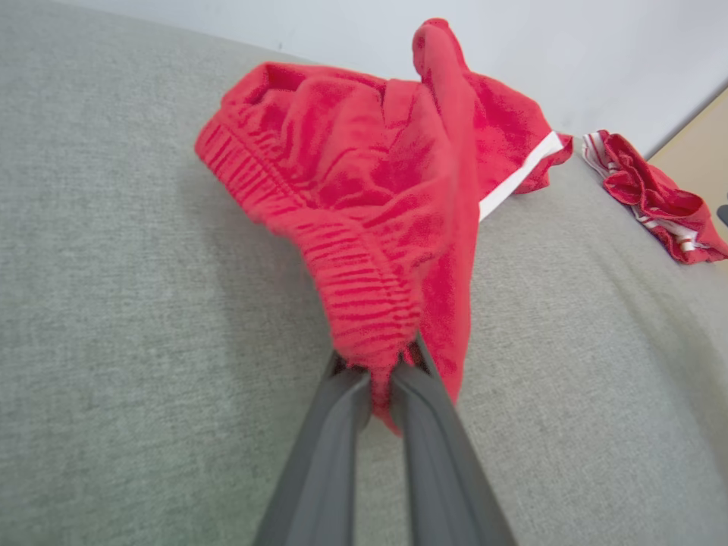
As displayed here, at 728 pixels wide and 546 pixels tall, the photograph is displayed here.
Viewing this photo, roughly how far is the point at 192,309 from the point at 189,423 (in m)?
0.036

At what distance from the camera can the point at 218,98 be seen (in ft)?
0.656

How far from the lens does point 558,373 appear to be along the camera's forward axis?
0.187 metres

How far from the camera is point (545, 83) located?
29.25 inches

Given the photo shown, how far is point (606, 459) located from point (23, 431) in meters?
0.217

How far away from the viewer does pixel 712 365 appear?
27.1cm

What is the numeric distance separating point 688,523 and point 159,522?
0.231 meters

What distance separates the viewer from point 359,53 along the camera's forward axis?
0.572 meters

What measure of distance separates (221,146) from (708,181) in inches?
53.18

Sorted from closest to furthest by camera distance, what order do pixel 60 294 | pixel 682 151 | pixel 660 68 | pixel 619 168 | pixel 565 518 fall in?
pixel 60 294
pixel 565 518
pixel 619 168
pixel 660 68
pixel 682 151

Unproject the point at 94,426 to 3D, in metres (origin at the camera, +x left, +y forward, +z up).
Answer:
(0.071, 0.098, -0.041)

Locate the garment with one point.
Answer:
(386, 167)

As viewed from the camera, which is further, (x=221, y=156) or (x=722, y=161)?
(x=722, y=161)

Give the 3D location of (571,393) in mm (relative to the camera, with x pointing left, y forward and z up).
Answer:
(-102, 184, -59)

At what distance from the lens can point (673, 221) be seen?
36.7 cm

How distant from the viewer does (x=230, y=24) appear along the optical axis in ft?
1.572

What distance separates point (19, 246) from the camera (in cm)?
11.6

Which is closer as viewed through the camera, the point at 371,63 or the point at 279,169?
the point at 279,169
